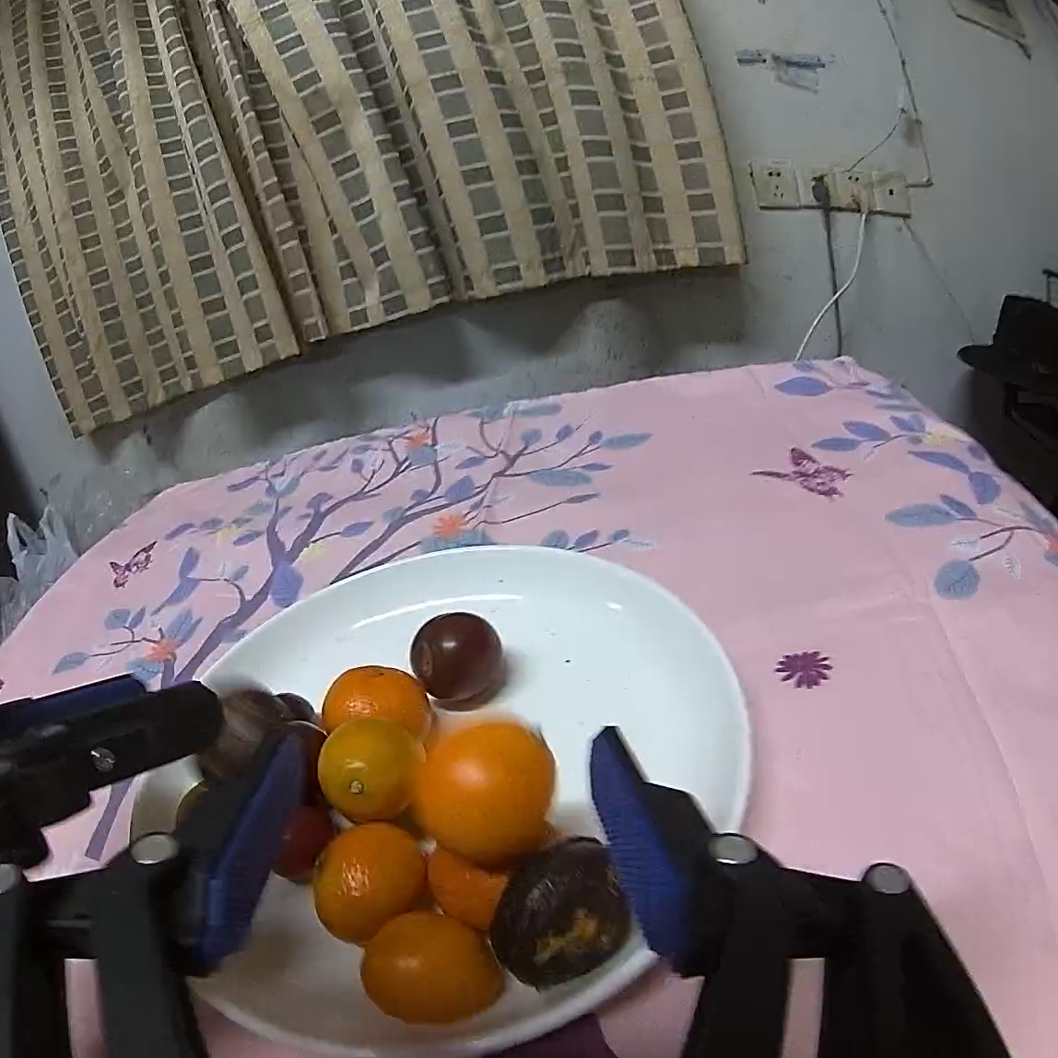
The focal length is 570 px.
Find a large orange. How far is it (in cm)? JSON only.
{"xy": [487, 779], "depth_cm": 14.4}
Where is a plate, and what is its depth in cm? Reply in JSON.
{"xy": [599, 646], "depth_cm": 25.8}
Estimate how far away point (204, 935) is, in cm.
6.1
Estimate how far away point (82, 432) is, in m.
1.101
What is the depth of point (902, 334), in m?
0.728
